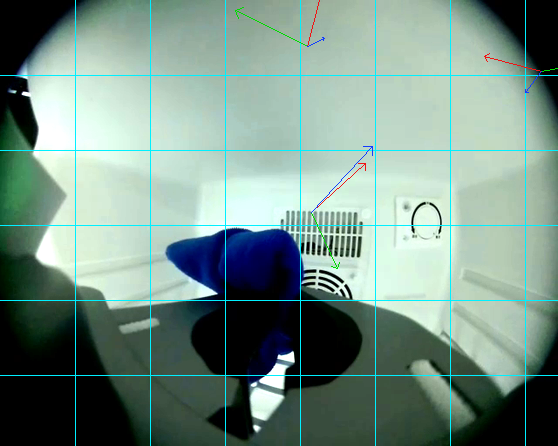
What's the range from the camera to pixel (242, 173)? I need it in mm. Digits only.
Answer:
141
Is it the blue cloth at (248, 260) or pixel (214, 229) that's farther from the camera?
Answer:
pixel (214, 229)
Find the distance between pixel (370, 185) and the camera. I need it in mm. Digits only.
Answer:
116
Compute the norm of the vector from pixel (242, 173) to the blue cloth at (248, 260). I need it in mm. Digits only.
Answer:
106
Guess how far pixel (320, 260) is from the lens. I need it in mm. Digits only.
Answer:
131
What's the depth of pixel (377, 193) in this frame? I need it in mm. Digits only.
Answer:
115
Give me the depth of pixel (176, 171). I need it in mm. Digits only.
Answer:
119
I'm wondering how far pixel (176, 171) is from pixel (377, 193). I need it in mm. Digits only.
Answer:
216
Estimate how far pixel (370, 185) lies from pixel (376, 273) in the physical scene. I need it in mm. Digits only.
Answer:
91
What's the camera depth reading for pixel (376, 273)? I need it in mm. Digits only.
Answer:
116
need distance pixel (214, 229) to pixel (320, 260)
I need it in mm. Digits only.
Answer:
141
